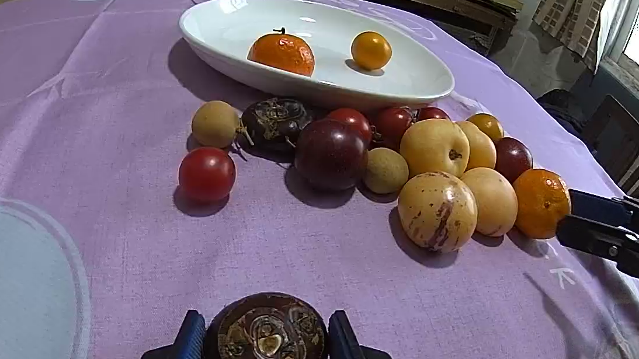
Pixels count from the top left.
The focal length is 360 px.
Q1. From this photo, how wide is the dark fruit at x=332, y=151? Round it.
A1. 4 cm

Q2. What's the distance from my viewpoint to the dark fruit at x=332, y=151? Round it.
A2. 17 cm

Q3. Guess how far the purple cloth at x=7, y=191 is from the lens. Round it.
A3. 16 cm

